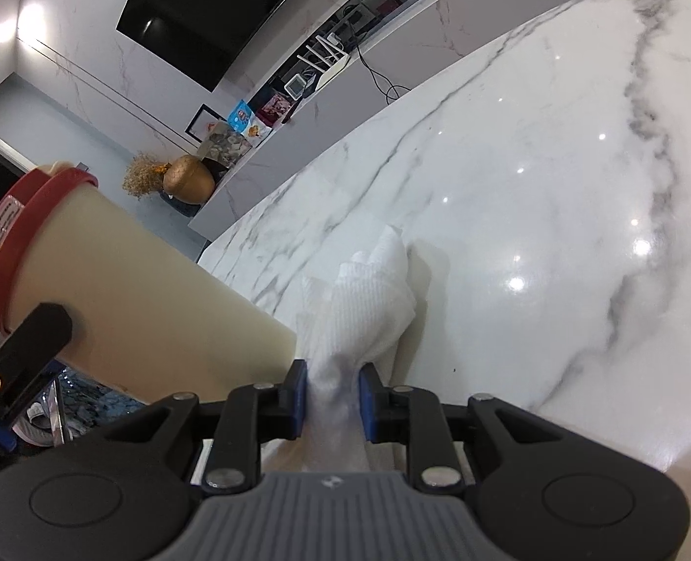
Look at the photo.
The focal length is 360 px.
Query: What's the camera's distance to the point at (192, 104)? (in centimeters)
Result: About 193.1 centimeters.
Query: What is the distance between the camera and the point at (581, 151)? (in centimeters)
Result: About 15.5 centimeters.
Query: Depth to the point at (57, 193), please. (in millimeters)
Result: About 111 millimeters.
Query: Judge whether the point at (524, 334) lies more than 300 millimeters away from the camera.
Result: No.
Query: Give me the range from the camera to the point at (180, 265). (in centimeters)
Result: About 15.4 centimeters.
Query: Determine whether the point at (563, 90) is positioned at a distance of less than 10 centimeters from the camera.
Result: No.
